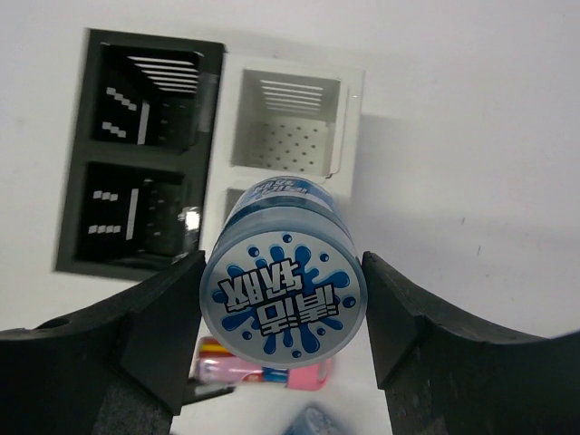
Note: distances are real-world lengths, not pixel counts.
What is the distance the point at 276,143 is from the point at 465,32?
255 millimetres

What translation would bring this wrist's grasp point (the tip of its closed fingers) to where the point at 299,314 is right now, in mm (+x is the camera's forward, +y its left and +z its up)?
(-21, -6, -17)

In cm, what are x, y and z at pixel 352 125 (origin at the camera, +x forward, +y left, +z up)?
(26.9, -4.1, 6.8)

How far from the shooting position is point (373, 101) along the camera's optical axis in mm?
400

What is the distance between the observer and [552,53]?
40.4 centimetres

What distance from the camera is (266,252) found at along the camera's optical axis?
121mm

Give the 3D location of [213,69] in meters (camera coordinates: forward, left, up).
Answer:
(0.270, 0.064, 0.111)

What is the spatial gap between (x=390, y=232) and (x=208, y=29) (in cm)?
30.8

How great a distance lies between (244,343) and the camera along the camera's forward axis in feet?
0.43

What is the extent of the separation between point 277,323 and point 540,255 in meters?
0.38

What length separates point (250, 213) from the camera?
0.14 metres

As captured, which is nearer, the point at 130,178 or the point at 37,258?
the point at 130,178

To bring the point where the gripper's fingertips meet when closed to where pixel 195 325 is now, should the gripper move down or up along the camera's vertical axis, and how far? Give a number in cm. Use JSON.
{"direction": "down", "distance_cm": 2.1}

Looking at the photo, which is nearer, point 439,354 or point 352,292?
point 439,354

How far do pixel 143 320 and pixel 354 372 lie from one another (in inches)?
13.72

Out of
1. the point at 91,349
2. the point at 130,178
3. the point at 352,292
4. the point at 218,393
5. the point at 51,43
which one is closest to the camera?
the point at 91,349

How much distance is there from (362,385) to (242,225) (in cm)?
32.8

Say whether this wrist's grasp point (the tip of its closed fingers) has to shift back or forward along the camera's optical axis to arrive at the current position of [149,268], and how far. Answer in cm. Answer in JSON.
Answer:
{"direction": "forward", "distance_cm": 11.7}

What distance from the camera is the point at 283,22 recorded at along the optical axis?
40.5 cm

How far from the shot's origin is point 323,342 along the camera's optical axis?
5.19 inches

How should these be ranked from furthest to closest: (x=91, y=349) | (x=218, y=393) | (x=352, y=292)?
(x=218, y=393), (x=352, y=292), (x=91, y=349)

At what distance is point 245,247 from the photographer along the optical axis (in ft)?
0.40

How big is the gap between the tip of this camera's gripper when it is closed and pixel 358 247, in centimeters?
25.4

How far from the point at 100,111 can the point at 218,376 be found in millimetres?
259

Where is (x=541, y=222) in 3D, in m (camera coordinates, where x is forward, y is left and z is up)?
(0.394, -0.272, -0.008)

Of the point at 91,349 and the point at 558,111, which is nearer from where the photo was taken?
the point at 91,349

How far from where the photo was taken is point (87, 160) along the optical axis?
0.27m
